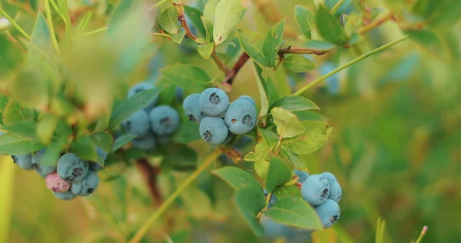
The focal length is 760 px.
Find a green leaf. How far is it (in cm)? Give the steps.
Position in the image: (294, 214)
Opposite edges: (270, 207), (321, 223)
Span in pixels = √((321 − 270)² + (223 − 207)²) = 53 px
True span ≈ 2.0 cm
Depth = focal length × true span / span in pixels = 760 × 2.0 / 53 = 28.7 cm
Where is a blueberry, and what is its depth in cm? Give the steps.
Position in the image: (240, 117)
Opposite edges: (237, 134), (245, 100)
Span in pixels = √((245 − 237)² + (134 − 100)²) = 35 px
True span ≈ 1.4 cm
Depth = focal length × true span / span in pixels = 760 × 1.4 / 35 = 30.4 cm
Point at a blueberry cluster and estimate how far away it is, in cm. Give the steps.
Position in the image: (64, 173)
Opposite edges: (13, 161), (98, 181)
Span in pixels = √((98 − 13)² + (181 − 161)²) = 87 px
True span ≈ 3.7 cm
Depth = focal length × true span / span in pixels = 760 × 3.7 / 87 = 32.3 cm
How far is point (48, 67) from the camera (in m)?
0.27
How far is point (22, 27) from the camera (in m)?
0.34
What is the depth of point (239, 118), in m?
0.31
